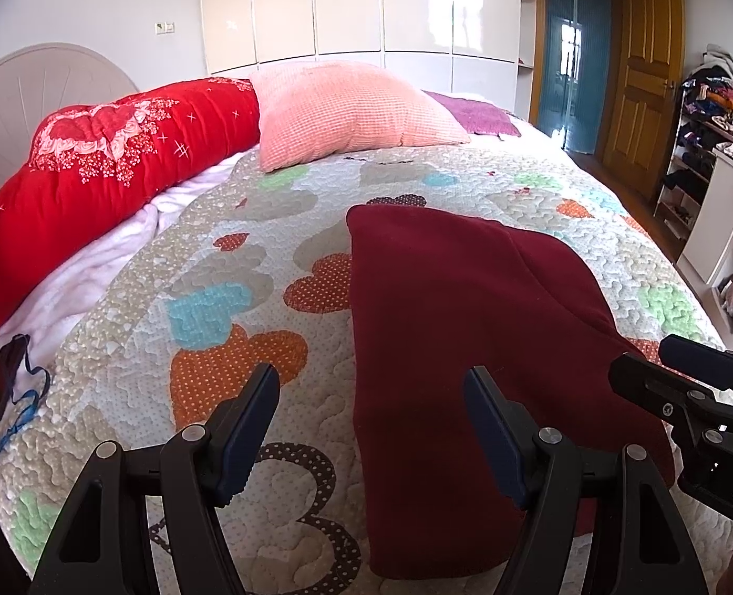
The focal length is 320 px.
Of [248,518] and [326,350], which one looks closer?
[248,518]

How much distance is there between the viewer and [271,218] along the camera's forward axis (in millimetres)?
397

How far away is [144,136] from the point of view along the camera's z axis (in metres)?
0.409

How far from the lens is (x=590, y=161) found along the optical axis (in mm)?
2317

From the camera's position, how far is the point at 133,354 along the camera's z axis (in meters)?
0.226

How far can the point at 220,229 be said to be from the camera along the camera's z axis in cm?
38.1

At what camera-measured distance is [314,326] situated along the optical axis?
24.9 centimetres

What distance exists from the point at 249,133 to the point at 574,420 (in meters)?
0.753

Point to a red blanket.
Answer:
[89,176]

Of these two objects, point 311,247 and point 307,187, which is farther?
point 307,187

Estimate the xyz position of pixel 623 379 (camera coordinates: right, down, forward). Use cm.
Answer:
(10.8, 3.5, 10.1)

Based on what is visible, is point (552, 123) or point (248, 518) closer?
point (248, 518)

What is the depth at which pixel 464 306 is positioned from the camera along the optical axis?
17.7cm

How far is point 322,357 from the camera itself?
0.225m

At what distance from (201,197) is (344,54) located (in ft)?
5.687

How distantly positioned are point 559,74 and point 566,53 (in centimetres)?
24.7

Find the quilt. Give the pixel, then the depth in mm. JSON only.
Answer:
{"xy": [226, 310], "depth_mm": 268}

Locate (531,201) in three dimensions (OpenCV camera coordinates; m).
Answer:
(0.235, -0.137, 0.404)

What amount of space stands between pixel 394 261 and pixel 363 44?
1973mm

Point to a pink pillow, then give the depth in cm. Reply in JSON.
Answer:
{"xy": [348, 106], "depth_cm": 48.3}
